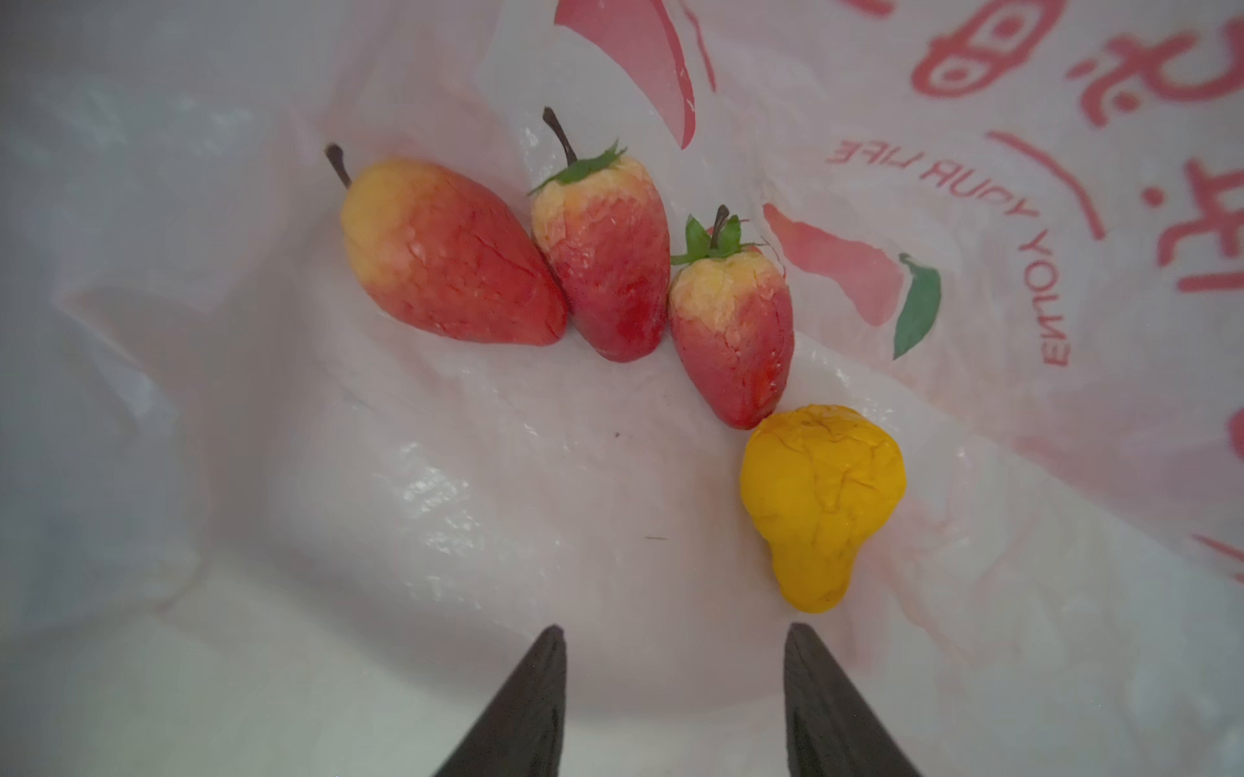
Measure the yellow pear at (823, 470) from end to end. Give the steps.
True span ≈ 6.5 cm
Opposite edges: (771, 559), (858, 413)
Span in pixels = √((858 - 771)² + (559 - 413)²) = 170 px
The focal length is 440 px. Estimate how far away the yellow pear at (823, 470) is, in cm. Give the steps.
Distance = focal length × true span / span in pixels = 440 × 6.5 / 170 = 16.8 cm
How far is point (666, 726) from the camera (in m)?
0.18
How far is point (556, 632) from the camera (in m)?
0.09
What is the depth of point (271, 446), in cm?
15.5
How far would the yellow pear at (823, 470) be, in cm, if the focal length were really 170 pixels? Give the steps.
Distance = focal length × true span / span in pixels = 170 × 6.5 / 170 = 6.5 cm
